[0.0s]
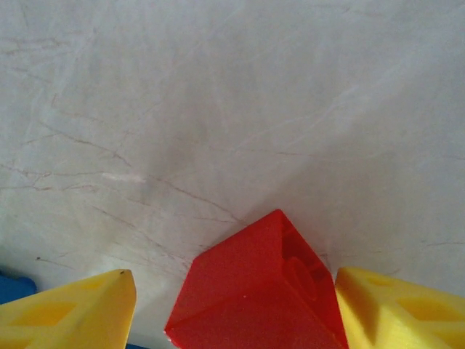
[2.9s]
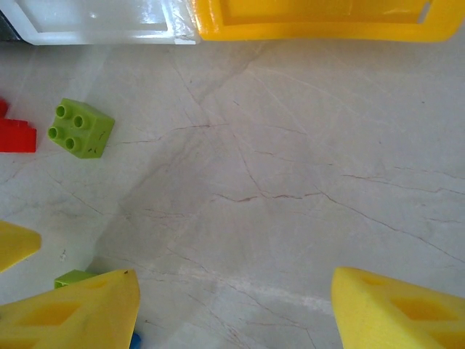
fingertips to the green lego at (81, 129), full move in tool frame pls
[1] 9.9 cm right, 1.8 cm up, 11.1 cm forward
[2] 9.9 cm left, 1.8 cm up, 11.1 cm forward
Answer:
2
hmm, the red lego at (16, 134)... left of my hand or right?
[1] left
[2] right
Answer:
1
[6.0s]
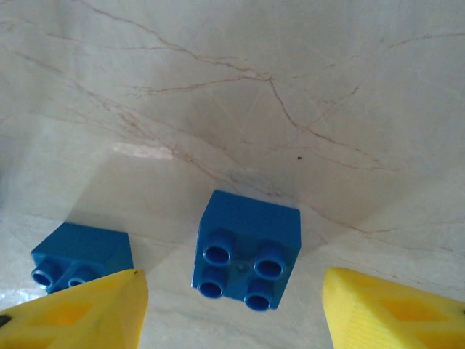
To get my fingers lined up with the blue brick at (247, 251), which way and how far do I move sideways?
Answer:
0.4 cm right
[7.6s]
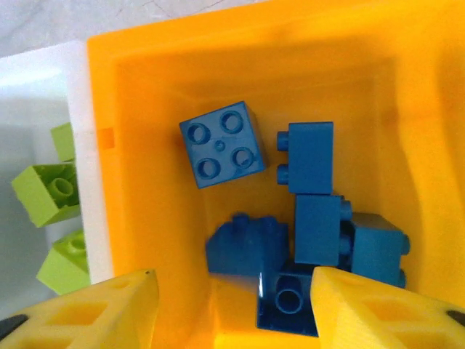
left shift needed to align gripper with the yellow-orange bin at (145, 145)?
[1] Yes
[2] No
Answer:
1
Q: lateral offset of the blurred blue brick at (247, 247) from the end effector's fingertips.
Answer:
0.7 cm right
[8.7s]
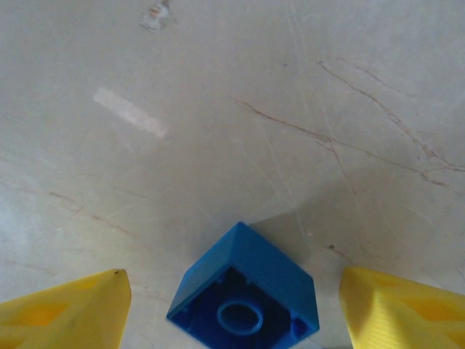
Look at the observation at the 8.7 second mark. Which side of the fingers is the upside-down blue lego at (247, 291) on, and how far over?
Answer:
0.4 cm right
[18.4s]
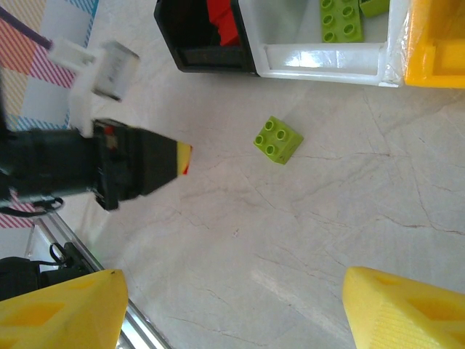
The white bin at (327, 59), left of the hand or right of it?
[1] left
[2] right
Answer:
2
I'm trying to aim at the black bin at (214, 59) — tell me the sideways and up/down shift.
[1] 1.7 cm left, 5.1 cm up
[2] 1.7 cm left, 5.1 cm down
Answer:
1
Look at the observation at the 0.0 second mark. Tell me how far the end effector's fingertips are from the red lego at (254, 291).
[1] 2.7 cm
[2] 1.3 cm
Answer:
1
